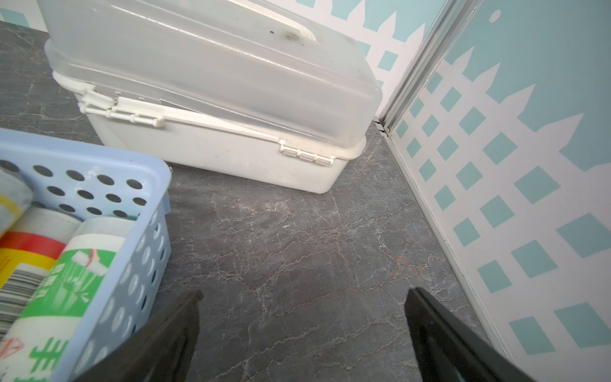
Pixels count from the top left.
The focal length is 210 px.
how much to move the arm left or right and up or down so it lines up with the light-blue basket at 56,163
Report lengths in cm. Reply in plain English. Correction is 13.7 cm to the left and 4.5 cm up.
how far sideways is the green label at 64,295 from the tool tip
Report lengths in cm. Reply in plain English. Around 11.5 cm to the left.
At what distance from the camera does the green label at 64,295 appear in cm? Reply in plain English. The depth is 10.4 cm.
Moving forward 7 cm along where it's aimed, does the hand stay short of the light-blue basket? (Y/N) N
